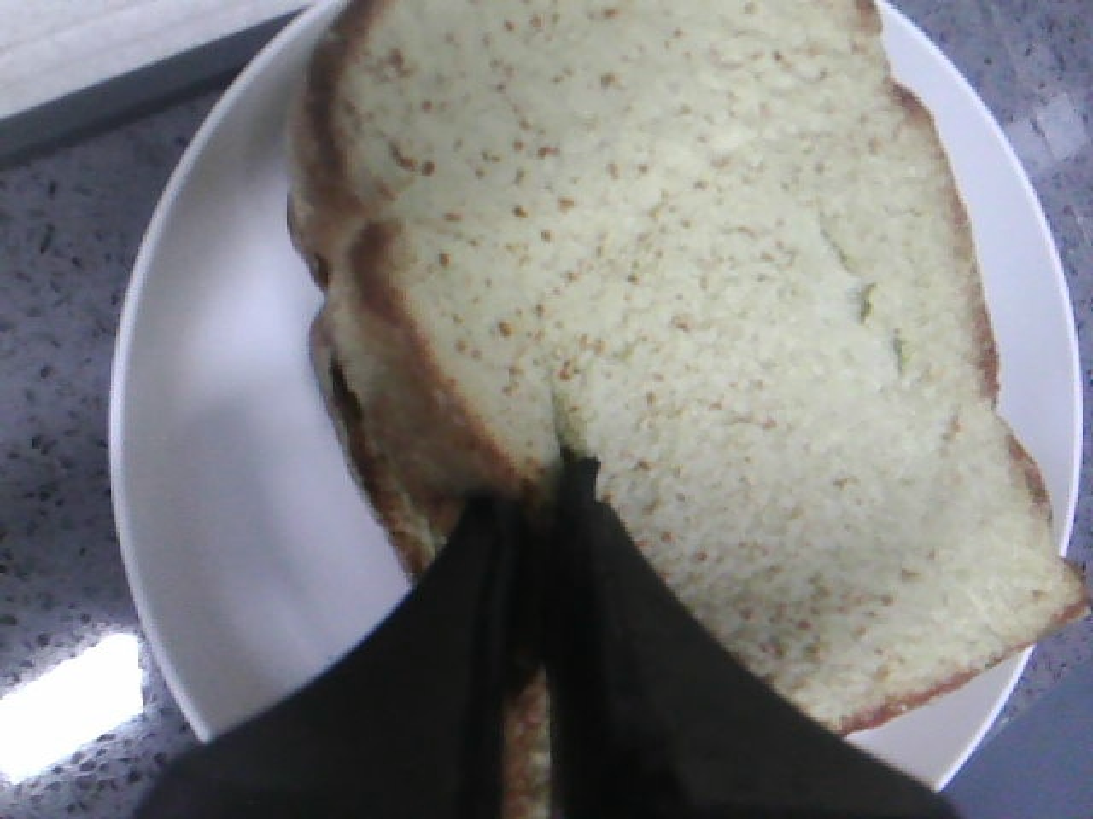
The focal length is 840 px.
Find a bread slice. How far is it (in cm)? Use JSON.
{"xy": [654, 238], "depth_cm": 12.7}
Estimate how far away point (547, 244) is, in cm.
12.2
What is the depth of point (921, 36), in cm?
16.6
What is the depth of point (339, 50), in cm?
11.6
